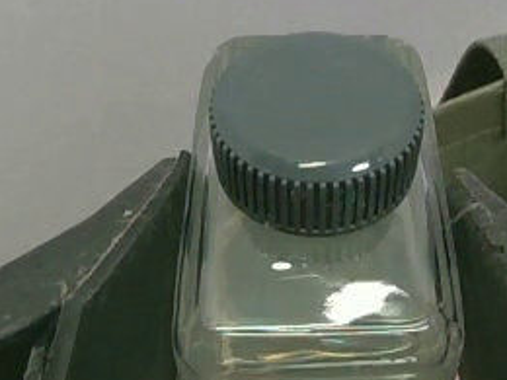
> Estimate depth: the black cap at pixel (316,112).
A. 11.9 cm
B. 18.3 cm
A
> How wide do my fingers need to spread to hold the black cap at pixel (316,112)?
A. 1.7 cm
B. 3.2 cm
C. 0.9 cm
B
